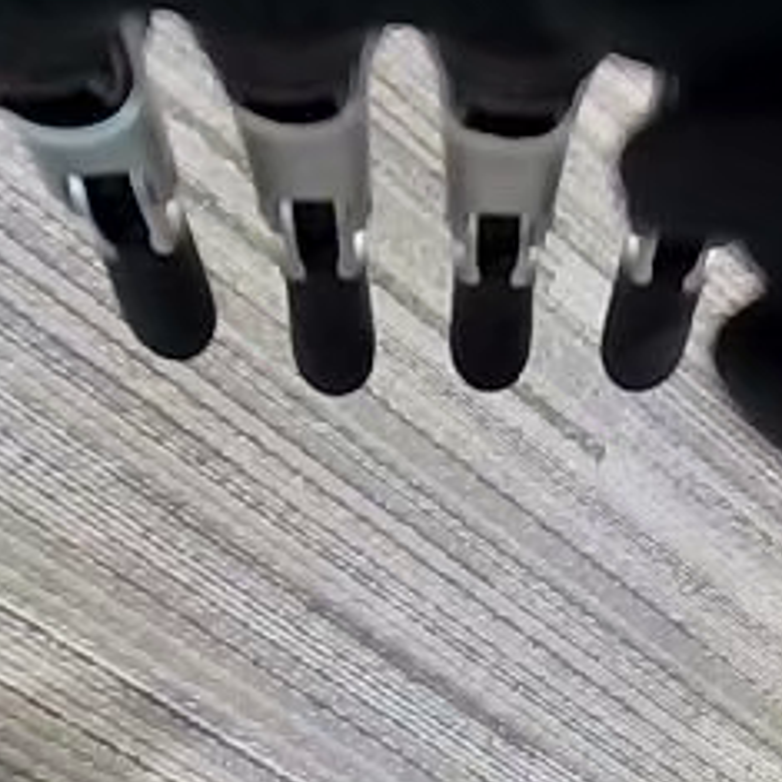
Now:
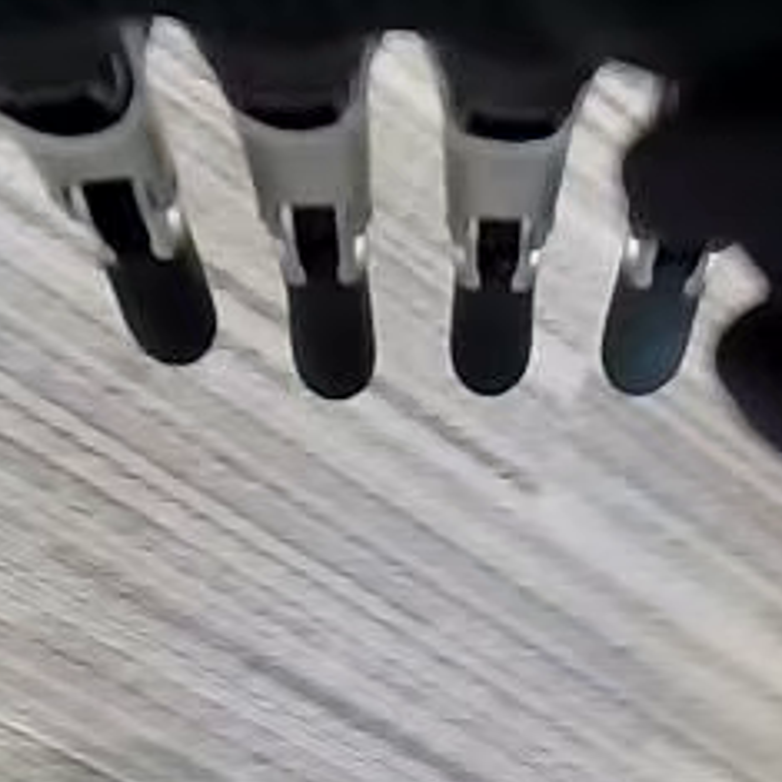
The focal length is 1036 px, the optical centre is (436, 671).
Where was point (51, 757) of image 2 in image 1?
[113, 683]
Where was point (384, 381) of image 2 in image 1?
hidden
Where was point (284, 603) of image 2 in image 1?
[351, 548]
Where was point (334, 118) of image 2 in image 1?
on the gripper
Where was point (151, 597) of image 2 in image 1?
[220, 531]
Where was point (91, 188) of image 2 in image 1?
on the gripper
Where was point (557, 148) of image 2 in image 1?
on the gripper
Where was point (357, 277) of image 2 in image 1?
on the gripper
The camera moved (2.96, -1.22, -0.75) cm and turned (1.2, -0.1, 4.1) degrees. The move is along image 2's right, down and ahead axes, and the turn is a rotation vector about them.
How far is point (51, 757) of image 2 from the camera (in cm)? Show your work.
In image 1: (113, 683)
Lens distortion: small
Corrected for the turn = (113, 683) rotated by (-1.2, 0.1, -4.1) degrees = (117, 728)
Parallax in x = 117 − 51 = 66 px
Pixels from centre = 117 − 436 = -319 px
Depth = (focal length × move right − pixels from centre × move ahead) ÷ parallax = (1036 × 2.96 − (-319) × (-0.75)) ÷ 66 = (3066.56 − 239.25) ÷ 66 = 2827.31 ÷ 66 = 42.8 cm
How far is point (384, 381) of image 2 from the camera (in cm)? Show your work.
In image 1: hidden, so can't triangulate
Depth ≈ 55.7 cm
